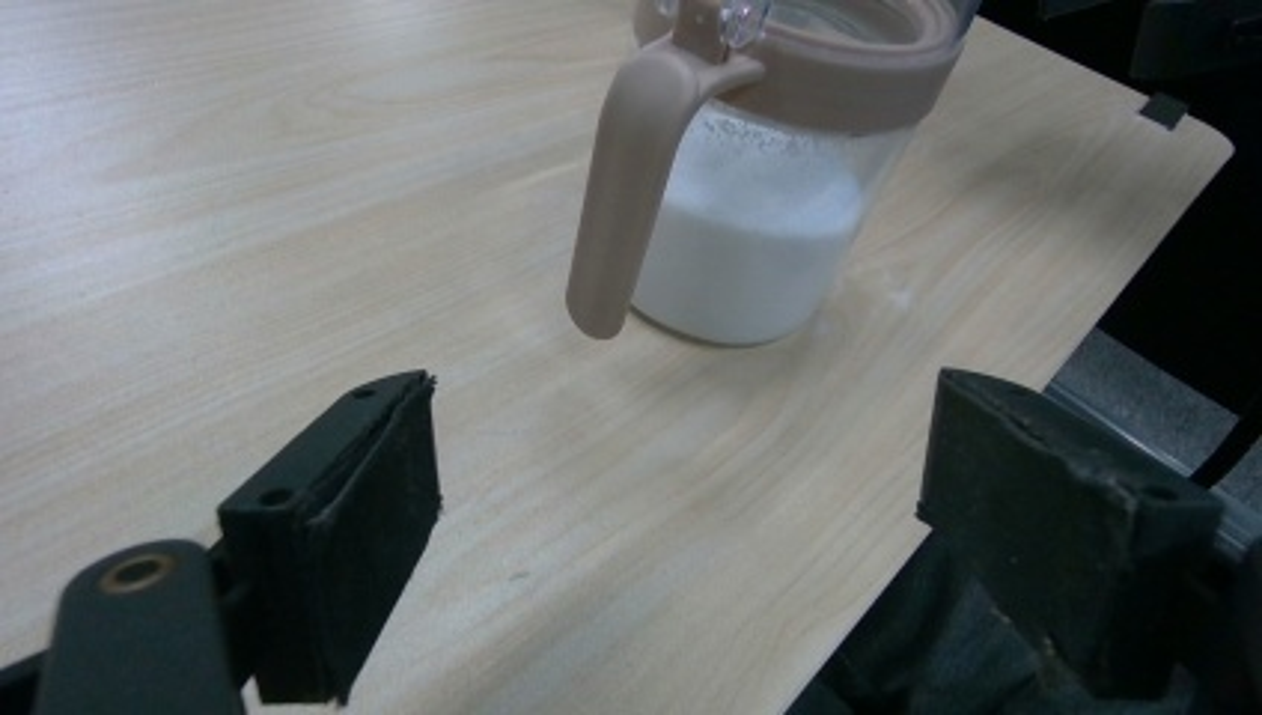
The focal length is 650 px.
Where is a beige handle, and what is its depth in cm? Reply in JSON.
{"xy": [668, 81], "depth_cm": 12.5}
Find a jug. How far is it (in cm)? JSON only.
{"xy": [772, 96], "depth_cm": 14.0}
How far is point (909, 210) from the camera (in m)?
0.276
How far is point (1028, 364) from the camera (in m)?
0.224
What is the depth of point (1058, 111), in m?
0.375
